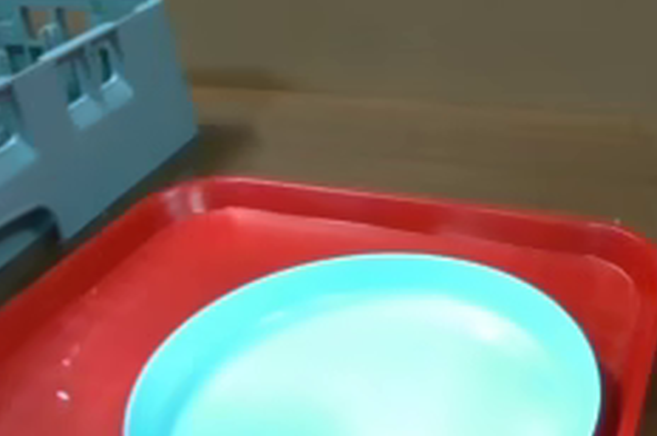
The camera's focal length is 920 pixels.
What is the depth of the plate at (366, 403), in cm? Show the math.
Real size ≈ 17.9 cm
Edges: (126, 423), (596, 423)
Size in the image = 596 − 126 = 470 px
Depth = focal length × real size ÷ size in the image = 920 × 17.9 ÷ 470 = 35.0 cm
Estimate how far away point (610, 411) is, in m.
0.36
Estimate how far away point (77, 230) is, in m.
0.53
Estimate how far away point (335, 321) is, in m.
0.42
